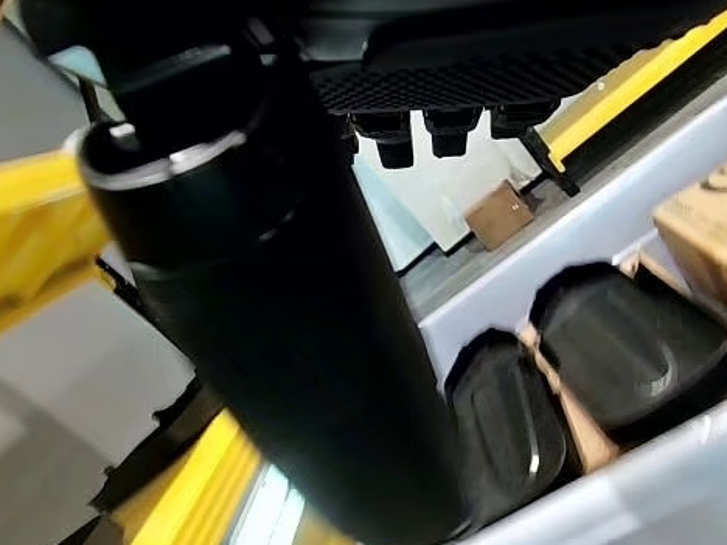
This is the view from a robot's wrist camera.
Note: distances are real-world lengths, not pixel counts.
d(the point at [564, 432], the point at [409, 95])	15.6 inches
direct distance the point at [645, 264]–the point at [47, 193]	28.0 inches
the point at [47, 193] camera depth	25.1 inches
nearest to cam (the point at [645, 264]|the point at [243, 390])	the point at [243, 390]
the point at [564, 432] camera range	15.3 inches
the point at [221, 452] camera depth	21.6 inches
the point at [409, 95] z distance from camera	2.8 inches
